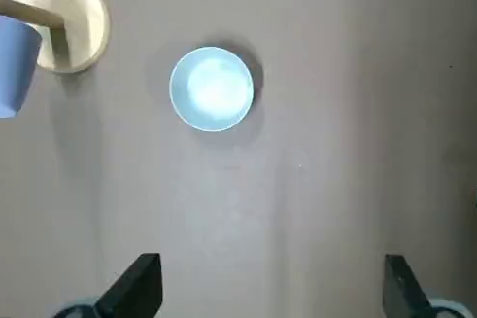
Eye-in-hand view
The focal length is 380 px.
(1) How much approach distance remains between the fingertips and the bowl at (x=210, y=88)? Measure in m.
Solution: 0.426 m
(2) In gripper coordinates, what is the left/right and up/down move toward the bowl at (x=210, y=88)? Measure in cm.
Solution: left 12.7 cm / up 7.1 cm
